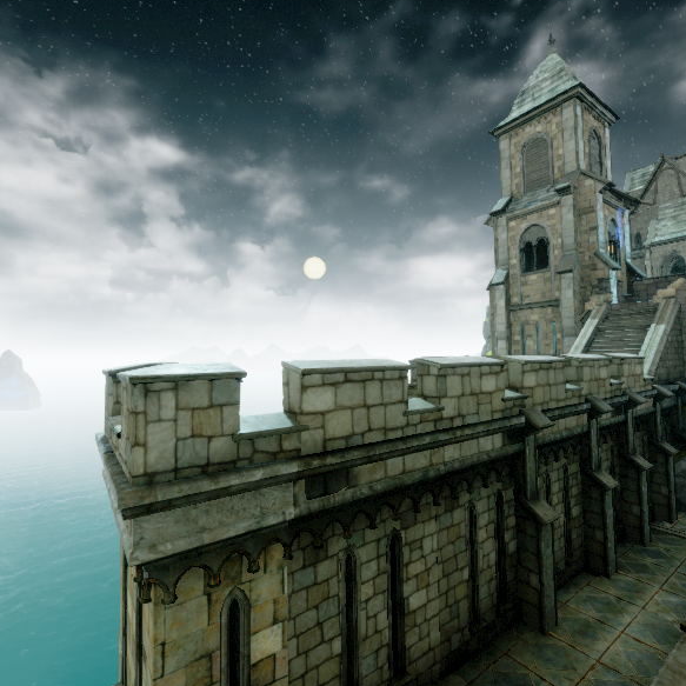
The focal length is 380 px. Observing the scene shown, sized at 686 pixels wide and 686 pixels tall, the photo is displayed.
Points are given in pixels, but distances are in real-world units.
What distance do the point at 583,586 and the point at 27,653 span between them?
2299 inches

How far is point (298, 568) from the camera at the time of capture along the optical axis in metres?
5.51

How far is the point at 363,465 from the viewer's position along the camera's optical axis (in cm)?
599

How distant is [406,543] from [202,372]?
4.85 meters

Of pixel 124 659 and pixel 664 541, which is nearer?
pixel 124 659

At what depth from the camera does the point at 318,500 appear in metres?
5.48

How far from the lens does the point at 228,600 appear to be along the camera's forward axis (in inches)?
193

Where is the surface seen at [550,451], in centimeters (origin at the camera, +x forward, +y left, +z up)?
(987, -536, -283)

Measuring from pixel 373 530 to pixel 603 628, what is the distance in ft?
21.5

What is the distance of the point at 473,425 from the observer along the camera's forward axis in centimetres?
753

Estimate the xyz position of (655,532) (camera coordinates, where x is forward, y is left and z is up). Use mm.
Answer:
(12988, -10629, -6464)

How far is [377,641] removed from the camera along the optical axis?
631 centimetres

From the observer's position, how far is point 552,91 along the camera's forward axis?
950 inches

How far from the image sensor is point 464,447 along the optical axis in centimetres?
751

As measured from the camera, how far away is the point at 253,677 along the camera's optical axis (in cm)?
508

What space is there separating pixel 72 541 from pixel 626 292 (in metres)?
75.0

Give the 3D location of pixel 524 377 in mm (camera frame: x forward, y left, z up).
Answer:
(8982, -4279, -821)

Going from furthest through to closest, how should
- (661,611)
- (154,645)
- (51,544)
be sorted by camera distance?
(51,544) → (661,611) → (154,645)

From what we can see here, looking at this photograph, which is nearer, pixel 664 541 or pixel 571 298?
pixel 664 541

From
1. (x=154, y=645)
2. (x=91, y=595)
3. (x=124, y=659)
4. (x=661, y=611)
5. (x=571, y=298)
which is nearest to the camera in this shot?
(x=154, y=645)

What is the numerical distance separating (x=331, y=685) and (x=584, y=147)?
2823 cm

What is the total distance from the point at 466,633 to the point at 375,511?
12.6ft

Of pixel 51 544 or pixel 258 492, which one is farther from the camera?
pixel 51 544
